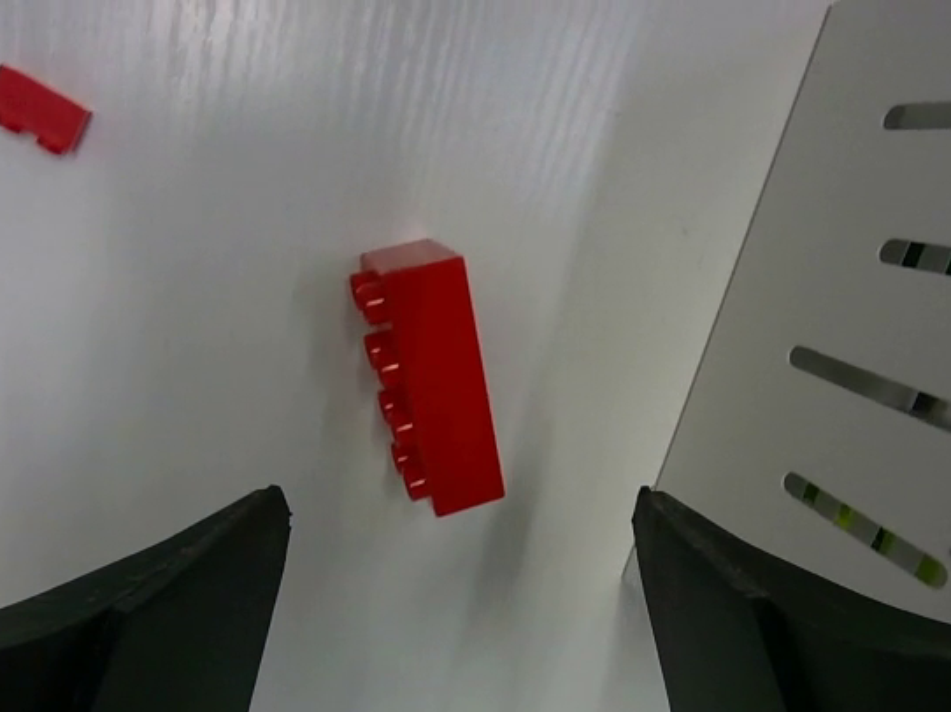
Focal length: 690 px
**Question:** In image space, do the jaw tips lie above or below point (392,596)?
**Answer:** Above.

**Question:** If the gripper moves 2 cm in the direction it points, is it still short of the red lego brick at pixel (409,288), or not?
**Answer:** Yes.

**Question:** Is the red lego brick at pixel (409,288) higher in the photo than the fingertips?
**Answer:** Yes.

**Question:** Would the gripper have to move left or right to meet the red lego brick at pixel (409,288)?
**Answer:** left

